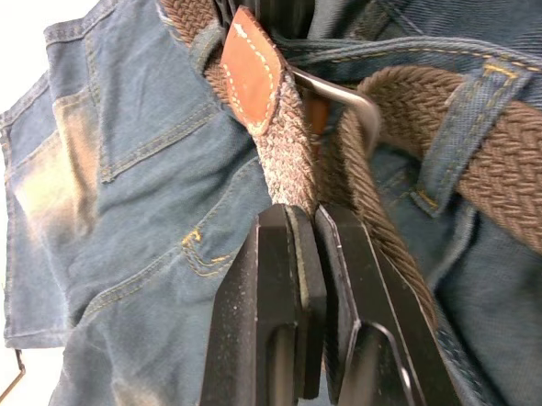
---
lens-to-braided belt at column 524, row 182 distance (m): 0.103
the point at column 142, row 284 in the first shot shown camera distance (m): 0.243
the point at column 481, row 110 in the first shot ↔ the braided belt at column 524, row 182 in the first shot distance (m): 0.024
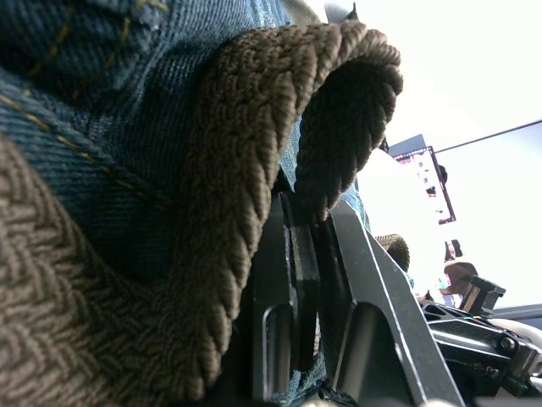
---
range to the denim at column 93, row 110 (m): 0.064
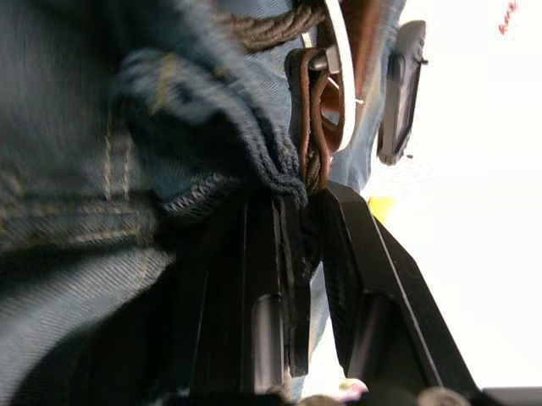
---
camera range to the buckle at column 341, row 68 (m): 0.080
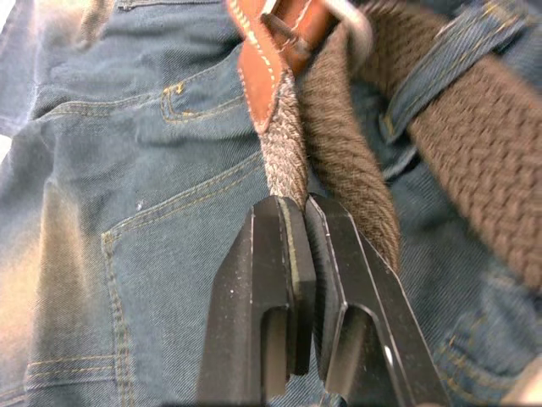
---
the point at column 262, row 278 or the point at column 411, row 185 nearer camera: point at column 262, row 278
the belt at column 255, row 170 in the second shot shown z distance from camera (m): 0.057
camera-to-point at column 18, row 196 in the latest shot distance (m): 0.263
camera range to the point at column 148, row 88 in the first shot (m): 0.271
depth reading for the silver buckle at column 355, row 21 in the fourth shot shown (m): 0.104
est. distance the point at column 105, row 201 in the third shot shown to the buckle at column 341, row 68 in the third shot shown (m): 0.065
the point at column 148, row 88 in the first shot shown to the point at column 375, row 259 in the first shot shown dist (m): 0.250
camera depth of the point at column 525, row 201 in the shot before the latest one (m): 0.614
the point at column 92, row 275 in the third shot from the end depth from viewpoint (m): 0.062
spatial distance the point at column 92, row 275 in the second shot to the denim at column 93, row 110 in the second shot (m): 0.031
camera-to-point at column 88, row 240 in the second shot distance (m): 0.066
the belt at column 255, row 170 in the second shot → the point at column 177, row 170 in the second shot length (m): 0.027
